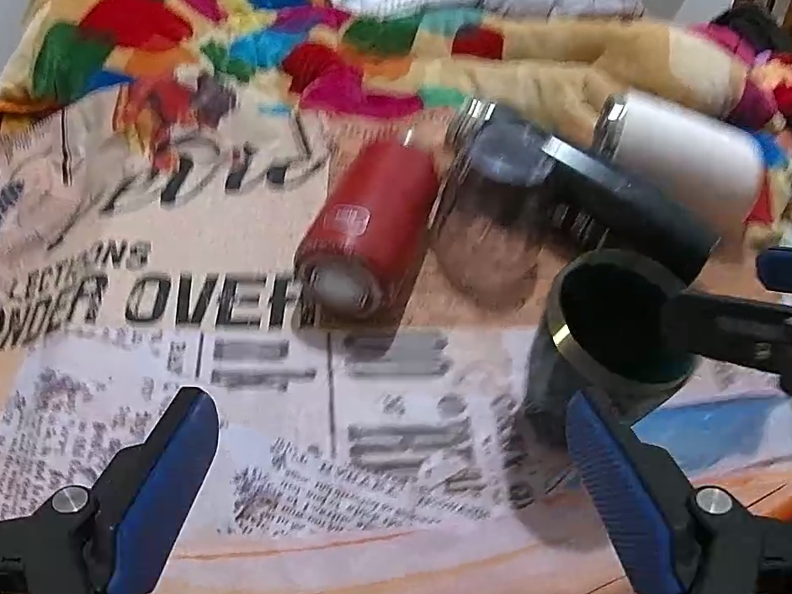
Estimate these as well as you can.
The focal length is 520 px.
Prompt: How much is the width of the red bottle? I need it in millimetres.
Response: 63 mm

